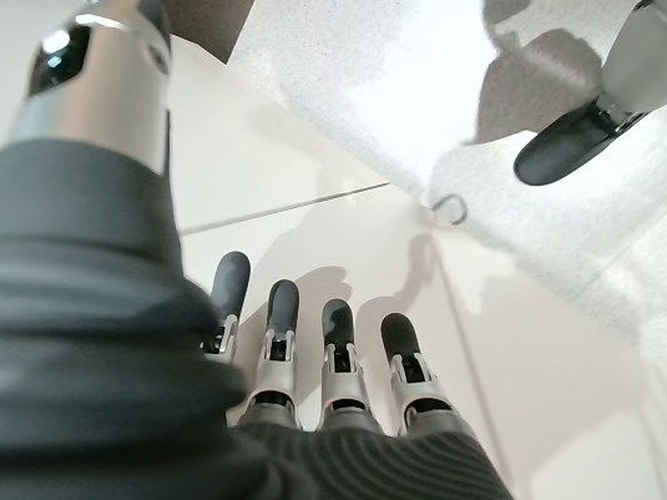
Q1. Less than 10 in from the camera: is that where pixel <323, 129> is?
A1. No

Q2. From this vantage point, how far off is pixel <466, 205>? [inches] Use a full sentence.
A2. Pixel <466, 205> is at a depth of 23.5 in.

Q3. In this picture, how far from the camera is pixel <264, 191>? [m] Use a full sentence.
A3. The range from the camera to pixel <264, 191> is 0.259 m.

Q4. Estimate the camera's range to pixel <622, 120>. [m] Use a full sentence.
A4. Pixel <622, 120> appears at a camera distance of 0.483 m.

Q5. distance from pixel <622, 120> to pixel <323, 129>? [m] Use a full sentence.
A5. The Euclidean distance from pixel <622, 120> to pixel <323, 129> measures 0.375 m.

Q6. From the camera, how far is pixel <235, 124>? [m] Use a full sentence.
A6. Seen from the camera, pixel <235, 124> lies at a depth of 0.351 m.

